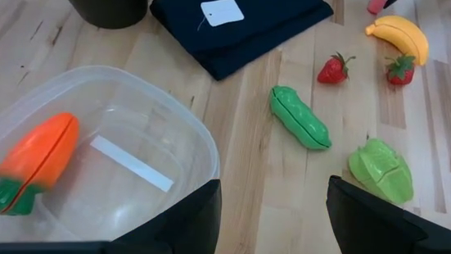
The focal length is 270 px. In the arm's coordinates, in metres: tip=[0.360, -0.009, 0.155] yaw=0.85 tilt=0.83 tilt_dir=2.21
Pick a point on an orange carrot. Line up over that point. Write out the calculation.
Orange carrot: at (33, 162)
Going straight down, the gripper lands at: (222, 237)
Offset right in the picture ≈ -0.155 m
Offset up in the picture ≈ 0.046 m
Picture right, in the arm's axes = (cos(yaw), sin(yaw)) = (cos(0.85), sin(0.85)) = (0.660, 0.751)
Picture up, in the arm's axes = (-sin(yaw), cos(yaw)) = (-0.751, 0.660)
Move = offset right · picture right + offset up · picture up = -0.155 · (0.660, 0.751) + 0.046 · (-0.751, 0.660) = (-0.137, -0.086) m
New position = tip + move = (0.360, -0.009) + (-0.137, -0.086) = (0.223, -0.095) m
Length of the move = √((-0.137)² + (-0.086)²) = 0.162 m
Lined up before moving (within 0.02 m)? 0.162 ≥ 0.02, so no
